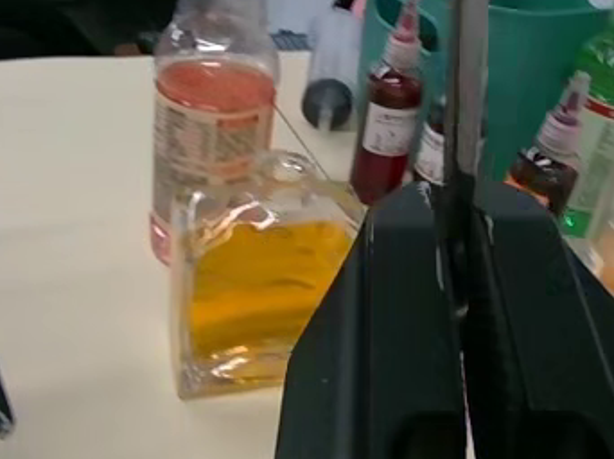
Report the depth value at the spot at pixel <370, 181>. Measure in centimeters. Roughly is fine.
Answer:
47 centimeters
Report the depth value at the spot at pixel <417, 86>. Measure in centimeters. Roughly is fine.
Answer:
43 centimeters
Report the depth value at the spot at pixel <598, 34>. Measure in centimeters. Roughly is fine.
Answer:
43 centimeters
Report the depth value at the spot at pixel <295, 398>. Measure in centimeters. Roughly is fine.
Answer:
7 centimeters
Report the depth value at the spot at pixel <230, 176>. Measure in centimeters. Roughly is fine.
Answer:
36 centimeters
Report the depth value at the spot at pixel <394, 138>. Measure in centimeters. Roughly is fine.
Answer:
44 centimeters
